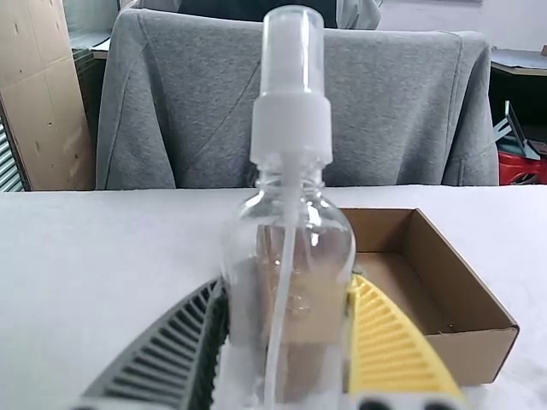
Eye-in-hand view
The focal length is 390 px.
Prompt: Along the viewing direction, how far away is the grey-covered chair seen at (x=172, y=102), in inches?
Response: 17.2

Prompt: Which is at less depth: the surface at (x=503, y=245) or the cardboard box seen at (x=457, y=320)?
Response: cardboard box seen at (x=457, y=320)

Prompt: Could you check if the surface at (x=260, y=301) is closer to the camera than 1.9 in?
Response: No

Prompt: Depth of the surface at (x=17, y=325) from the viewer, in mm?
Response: 288

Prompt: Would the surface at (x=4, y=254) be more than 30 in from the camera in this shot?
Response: No

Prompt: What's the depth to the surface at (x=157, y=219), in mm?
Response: 423

